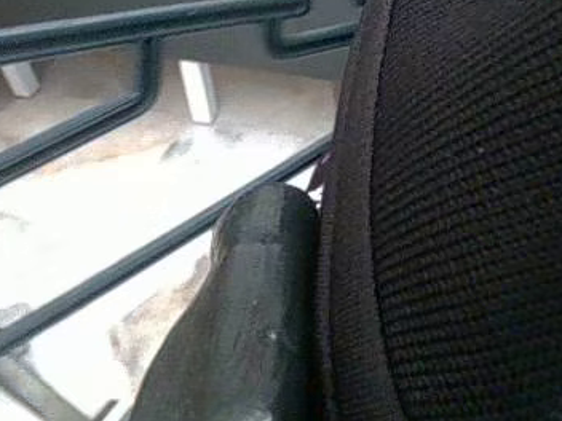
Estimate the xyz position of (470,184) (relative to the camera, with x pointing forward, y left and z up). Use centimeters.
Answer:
(5.6, -1.7, 0.2)

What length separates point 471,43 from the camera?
0.059m

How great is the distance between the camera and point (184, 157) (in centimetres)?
116.7

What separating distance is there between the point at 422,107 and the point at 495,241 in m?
0.015

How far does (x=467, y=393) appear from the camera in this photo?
5.6cm

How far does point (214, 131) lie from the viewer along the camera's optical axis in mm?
1205

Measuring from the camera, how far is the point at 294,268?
0.235 feet

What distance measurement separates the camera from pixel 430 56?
62 millimetres

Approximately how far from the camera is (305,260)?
7.3 cm

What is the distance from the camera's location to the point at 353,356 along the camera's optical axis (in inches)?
2.45

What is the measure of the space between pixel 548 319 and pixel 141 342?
2.976 feet

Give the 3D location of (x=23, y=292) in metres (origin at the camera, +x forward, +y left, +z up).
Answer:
(0.988, 0.378, -0.119)

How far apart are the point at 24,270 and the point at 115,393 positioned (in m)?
0.273

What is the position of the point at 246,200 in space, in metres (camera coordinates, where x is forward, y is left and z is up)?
(0.086, 0.004, 0.001)

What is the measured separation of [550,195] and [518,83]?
10 mm

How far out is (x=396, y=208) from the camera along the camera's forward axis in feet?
0.198

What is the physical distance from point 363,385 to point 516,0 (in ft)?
0.126
